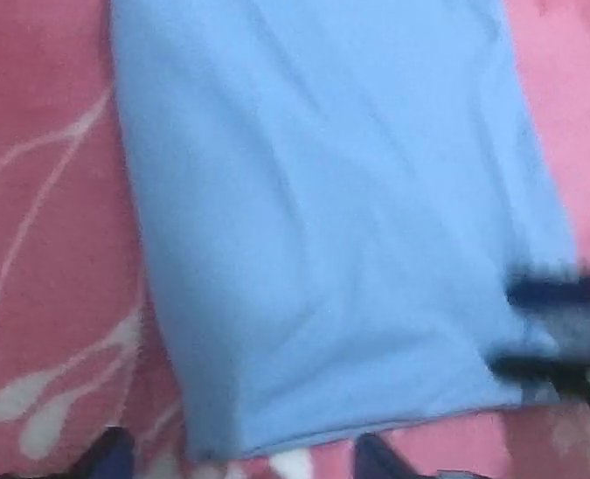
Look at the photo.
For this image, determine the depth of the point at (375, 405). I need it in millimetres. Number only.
206
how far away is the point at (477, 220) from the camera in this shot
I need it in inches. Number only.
10.6
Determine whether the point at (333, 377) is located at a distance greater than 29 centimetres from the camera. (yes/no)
No.
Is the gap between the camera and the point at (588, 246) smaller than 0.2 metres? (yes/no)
No.
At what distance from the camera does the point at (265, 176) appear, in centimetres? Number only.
20.4
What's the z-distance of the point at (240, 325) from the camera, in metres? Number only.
0.184
